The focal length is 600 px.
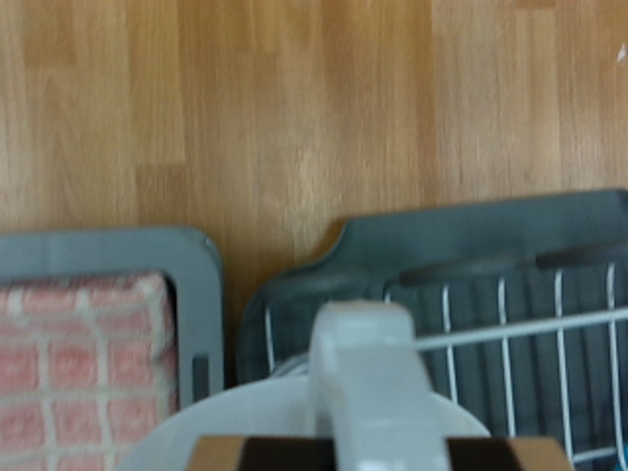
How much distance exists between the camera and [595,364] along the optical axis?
1.152ft

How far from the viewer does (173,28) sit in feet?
1.100

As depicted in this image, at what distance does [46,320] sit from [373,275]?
17.7cm

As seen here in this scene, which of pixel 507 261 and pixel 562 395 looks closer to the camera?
pixel 507 261

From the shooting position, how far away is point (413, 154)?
35.9 centimetres

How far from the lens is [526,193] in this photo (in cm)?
37.0

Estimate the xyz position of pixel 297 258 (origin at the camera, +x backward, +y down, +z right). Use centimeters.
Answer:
(-34.7, 1.4, -1.6)

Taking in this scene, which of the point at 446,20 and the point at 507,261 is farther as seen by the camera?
the point at 446,20

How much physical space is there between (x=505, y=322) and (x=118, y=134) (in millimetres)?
240

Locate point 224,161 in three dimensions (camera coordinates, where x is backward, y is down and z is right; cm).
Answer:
(-34.1, -4.1, -5.7)

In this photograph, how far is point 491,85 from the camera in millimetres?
366

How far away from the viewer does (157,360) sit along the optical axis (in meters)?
0.233

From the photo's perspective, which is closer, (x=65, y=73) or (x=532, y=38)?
(x=65, y=73)

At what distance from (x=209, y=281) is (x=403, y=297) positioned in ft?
0.480

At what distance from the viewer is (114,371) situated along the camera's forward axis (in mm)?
232

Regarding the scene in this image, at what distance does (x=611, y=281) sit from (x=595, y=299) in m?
0.015

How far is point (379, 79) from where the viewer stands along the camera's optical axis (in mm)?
355

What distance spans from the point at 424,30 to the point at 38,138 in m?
0.227

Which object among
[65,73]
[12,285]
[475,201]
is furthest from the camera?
[475,201]

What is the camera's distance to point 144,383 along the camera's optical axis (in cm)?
23.1

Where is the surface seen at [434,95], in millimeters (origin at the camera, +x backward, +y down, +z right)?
(-361, -84, 66)

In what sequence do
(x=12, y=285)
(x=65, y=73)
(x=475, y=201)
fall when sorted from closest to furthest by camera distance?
(x=12, y=285) → (x=65, y=73) → (x=475, y=201)

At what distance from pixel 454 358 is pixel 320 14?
0.211m
